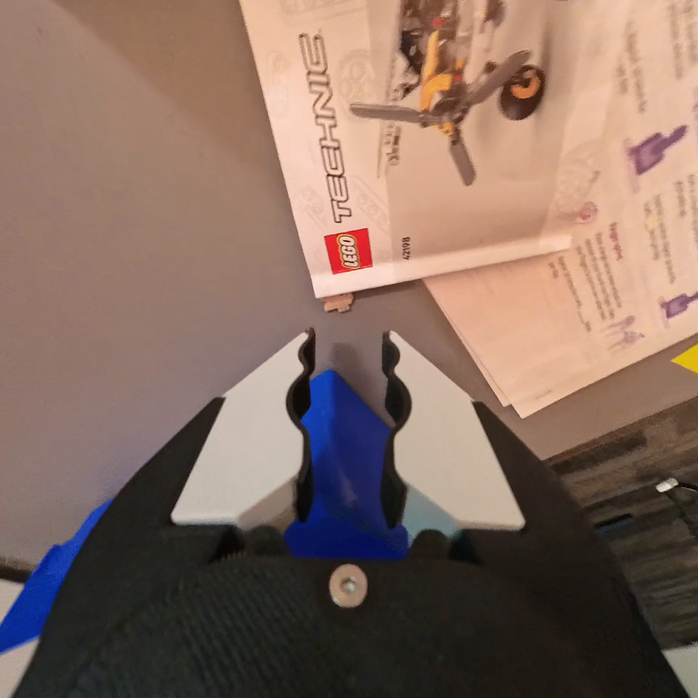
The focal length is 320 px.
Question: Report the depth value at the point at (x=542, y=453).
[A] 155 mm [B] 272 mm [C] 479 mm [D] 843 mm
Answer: B

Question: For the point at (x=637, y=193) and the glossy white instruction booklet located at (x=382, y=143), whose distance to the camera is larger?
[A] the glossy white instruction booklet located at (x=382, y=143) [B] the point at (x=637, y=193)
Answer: B

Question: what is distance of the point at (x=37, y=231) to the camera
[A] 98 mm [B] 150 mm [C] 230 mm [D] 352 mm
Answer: B

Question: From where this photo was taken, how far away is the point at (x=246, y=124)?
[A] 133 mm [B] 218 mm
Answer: A

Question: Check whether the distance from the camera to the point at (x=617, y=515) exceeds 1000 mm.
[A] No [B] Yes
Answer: B

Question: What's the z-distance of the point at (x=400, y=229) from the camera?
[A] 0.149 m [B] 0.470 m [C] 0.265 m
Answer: A

